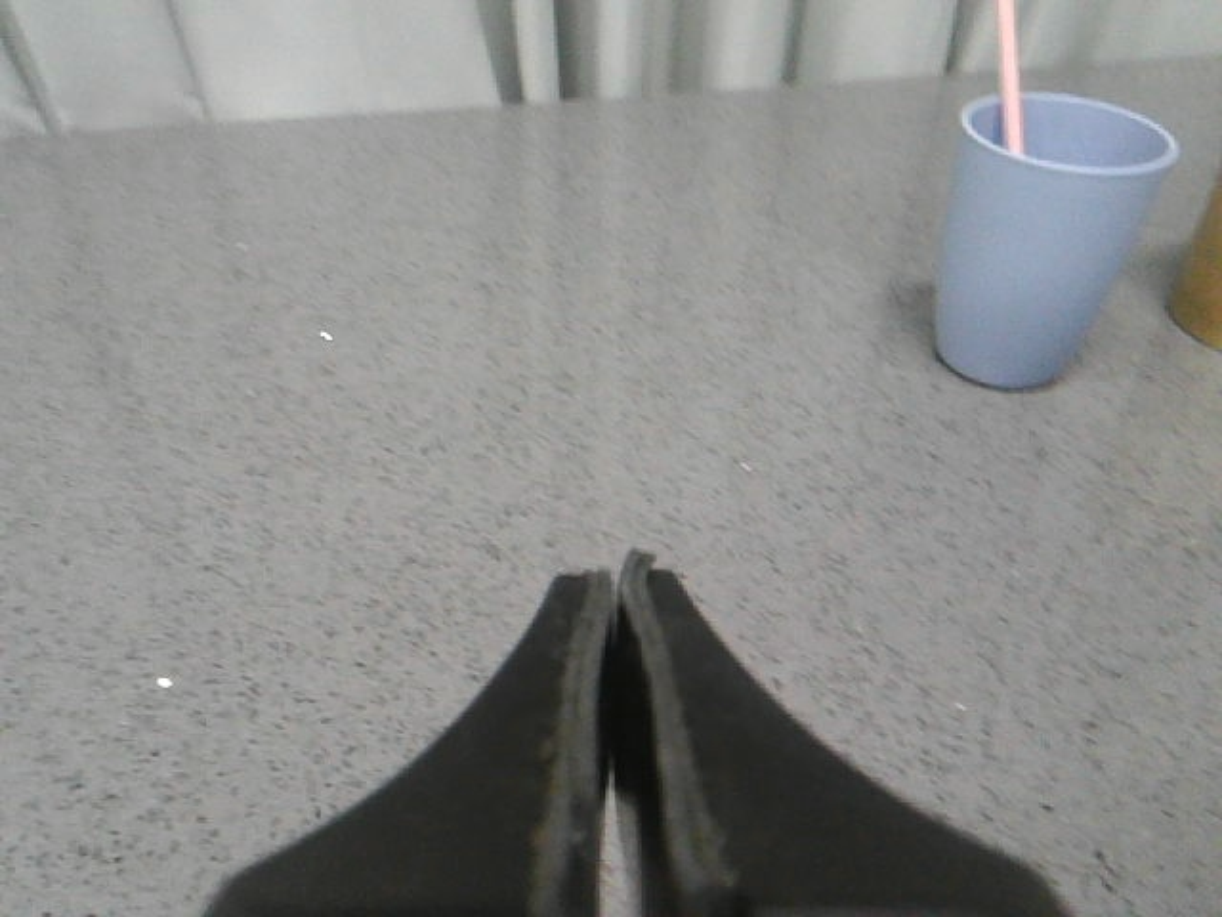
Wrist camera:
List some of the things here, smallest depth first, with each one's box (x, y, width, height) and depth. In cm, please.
- light blue cup: [936, 94, 242, 294]; 35.6 cm
- pink straw: [997, 0, 26, 155]; 38.2 cm

